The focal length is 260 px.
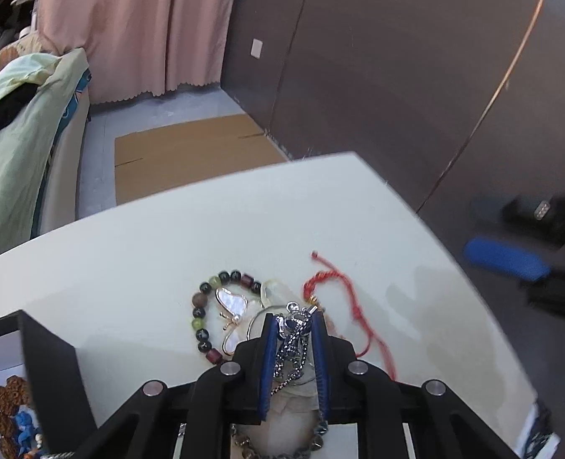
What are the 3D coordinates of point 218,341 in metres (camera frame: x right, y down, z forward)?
(-0.038, 0.064, 0.137)

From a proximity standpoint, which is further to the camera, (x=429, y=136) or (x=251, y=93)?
(x=251, y=93)

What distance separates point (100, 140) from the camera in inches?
37.63

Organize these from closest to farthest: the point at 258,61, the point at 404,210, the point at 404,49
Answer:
the point at 404,210 < the point at 404,49 < the point at 258,61

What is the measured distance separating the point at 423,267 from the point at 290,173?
0.506 feet

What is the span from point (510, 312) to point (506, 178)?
0.315 m

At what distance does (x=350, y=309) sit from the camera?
0.552 ft

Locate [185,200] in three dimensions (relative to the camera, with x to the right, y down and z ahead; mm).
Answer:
(-80, -25, 202)

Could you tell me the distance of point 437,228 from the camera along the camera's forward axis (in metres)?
0.569

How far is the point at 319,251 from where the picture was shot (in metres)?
0.195

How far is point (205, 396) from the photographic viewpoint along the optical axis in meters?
0.060

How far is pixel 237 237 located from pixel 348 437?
6.14 inches

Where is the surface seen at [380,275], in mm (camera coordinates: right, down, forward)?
(78, 36, 191)

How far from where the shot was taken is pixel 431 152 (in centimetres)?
52.7

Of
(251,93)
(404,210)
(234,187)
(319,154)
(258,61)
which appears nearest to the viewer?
(234,187)

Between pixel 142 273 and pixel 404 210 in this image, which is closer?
pixel 142 273

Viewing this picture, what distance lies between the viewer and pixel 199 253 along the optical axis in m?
0.174

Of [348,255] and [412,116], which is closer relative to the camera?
[348,255]

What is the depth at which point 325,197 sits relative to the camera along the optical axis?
236mm

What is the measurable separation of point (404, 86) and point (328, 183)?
49.7 cm

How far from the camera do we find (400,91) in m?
0.542

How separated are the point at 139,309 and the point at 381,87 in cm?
72.1

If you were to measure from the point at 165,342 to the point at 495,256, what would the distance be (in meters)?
0.199
